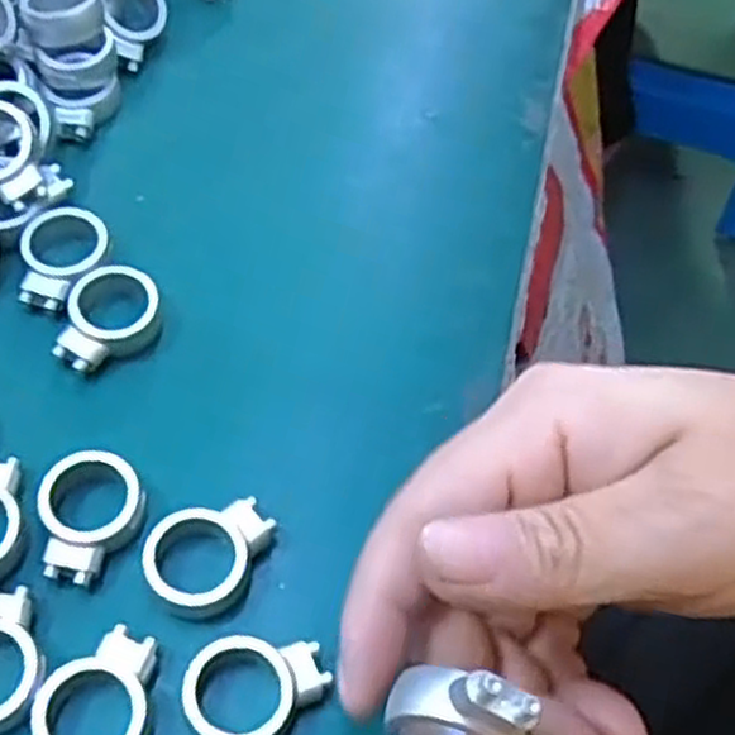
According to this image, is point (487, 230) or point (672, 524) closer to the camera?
point (672, 524)

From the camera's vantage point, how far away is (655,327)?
4.258 ft

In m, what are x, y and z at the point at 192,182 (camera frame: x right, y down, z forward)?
(-0.057, -0.060, 0.321)

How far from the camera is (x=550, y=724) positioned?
213 millimetres

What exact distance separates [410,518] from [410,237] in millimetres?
132

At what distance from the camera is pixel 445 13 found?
1.227ft

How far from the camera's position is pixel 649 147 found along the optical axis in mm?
1183

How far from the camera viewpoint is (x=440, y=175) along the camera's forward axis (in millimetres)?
328

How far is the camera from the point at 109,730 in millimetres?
219

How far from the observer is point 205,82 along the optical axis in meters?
0.347

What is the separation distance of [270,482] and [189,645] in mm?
49

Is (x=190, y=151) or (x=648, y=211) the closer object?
(x=190, y=151)

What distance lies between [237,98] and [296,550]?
171 millimetres

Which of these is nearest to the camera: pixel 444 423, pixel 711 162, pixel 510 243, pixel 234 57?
pixel 444 423

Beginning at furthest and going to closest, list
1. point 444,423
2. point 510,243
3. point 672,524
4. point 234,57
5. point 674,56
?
point 674,56
point 234,57
point 510,243
point 444,423
point 672,524

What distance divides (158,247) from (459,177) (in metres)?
0.102

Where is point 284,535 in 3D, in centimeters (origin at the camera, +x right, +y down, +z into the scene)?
(-2.2, 4.4, 25.5)

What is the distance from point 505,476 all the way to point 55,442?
0.410ft

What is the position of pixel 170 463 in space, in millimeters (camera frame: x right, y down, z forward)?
(-53, 26, 262)

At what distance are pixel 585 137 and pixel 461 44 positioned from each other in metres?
0.344

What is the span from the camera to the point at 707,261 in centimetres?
126.0

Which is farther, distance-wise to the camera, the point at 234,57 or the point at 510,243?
the point at 234,57

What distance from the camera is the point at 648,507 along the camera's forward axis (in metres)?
0.194
